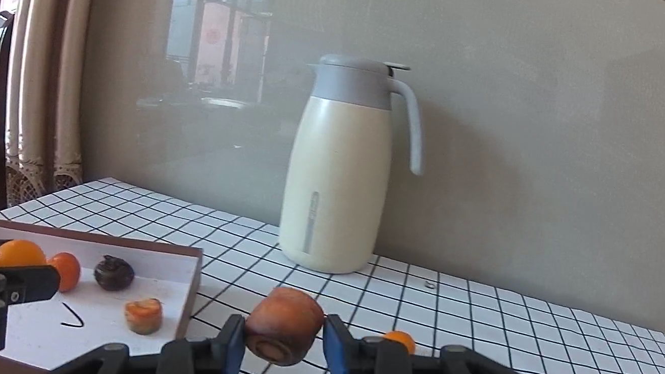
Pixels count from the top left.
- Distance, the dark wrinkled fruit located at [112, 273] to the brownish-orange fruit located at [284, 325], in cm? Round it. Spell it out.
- thirty centimetres
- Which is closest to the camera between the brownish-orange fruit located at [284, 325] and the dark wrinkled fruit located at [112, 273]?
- the brownish-orange fruit
